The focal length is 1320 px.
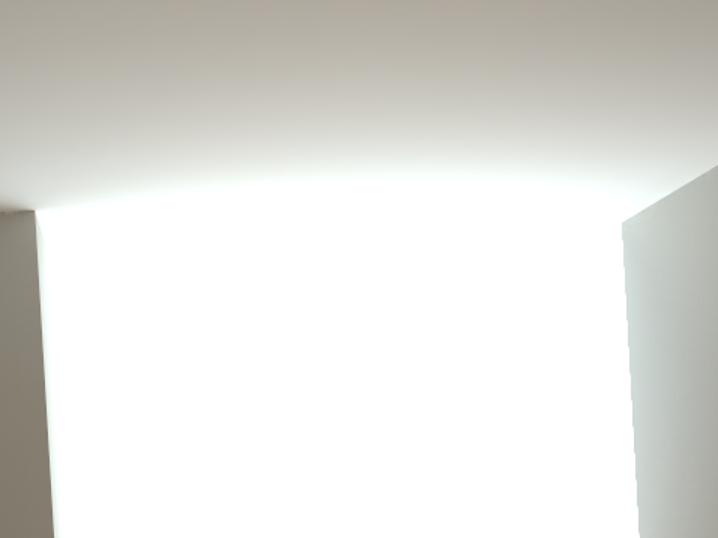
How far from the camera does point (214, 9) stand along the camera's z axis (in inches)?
201

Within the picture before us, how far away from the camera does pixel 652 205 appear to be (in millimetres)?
9159

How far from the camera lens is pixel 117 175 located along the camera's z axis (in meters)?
7.32

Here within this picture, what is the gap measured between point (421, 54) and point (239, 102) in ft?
3.01

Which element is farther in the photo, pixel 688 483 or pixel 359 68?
pixel 688 483

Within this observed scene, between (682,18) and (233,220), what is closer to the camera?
(682,18)

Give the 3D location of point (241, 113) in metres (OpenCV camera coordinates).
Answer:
(-0.56, -0.71, 6.41)

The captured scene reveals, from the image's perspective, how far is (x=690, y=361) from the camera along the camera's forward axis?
854 cm

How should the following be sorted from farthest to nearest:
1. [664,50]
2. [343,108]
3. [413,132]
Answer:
[413,132], [343,108], [664,50]

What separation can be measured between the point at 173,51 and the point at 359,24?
0.75m

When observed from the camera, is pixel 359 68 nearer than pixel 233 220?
Yes

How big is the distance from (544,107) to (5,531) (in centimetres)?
384

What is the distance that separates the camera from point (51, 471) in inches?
308

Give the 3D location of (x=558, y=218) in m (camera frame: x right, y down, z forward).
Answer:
(1.34, -0.32, 9.39)

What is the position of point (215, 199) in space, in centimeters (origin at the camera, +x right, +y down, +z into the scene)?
(-86, -41, 804)

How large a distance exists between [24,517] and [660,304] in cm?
435

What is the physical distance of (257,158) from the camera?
721cm

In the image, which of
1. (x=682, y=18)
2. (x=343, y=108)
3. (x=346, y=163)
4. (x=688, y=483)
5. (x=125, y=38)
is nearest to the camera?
(x=125, y=38)

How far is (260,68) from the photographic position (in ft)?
19.0

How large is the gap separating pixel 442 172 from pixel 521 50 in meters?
2.00

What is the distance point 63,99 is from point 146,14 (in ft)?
3.42

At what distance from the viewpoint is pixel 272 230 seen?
906 cm

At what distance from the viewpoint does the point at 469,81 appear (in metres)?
6.23
